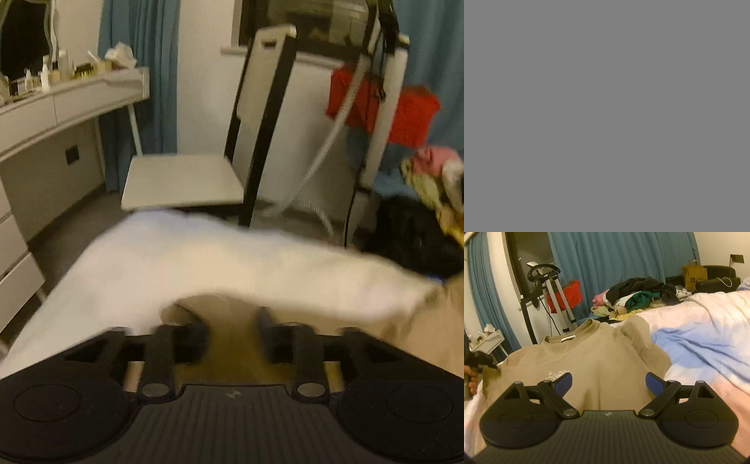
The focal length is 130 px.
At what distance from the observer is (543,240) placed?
43.49 inches

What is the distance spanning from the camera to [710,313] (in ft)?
0.98

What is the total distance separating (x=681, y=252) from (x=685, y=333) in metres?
1.55

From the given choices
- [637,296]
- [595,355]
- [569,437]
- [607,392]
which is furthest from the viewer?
[637,296]

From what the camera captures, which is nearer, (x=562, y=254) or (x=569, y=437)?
(x=569, y=437)

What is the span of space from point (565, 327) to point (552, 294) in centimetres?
26.6

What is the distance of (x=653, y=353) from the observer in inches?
8.91

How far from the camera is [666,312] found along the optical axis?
1.301 feet

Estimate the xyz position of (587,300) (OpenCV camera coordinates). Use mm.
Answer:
(-226, -446, 1313)

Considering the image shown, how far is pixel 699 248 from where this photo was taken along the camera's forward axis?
1072 mm

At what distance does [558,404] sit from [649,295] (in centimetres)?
102.4

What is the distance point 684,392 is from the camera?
0.258 feet

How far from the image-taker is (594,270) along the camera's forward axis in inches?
46.90

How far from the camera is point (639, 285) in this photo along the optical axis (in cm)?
92.5

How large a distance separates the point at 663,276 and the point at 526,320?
1410 millimetres

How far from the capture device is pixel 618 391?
19.6 centimetres

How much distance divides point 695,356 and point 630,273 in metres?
1.28

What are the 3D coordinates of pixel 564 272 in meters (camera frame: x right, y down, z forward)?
(-0.448, -0.717, 1.143)

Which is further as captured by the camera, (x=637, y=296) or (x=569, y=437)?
(x=637, y=296)

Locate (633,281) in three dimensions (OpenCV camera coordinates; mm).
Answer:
(186, -486, 947)

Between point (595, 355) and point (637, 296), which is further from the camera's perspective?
point (637, 296)

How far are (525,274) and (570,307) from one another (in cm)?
99.7

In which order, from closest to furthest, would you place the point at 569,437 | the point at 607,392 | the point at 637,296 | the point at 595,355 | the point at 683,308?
the point at 569,437, the point at 607,392, the point at 595,355, the point at 683,308, the point at 637,296
